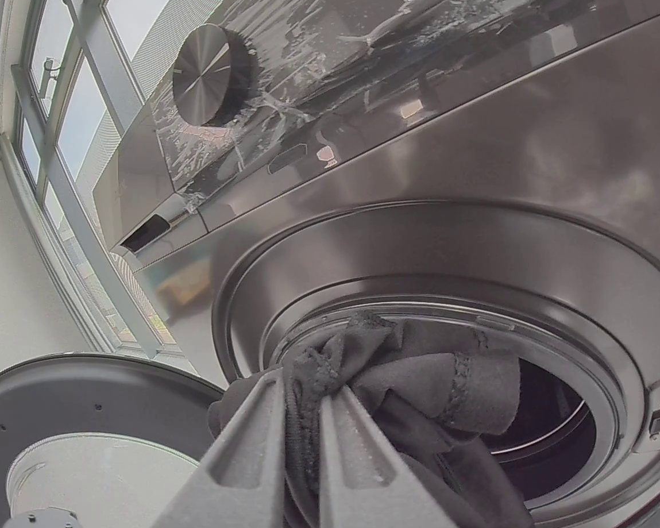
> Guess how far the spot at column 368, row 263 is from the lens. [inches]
7.2 in.
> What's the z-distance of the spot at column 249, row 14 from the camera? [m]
0.121 m.
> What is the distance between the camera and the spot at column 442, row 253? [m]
0.158 m.
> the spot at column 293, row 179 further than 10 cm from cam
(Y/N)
Y.
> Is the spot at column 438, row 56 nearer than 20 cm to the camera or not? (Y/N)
Y.
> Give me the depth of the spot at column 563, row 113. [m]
0.093 m.
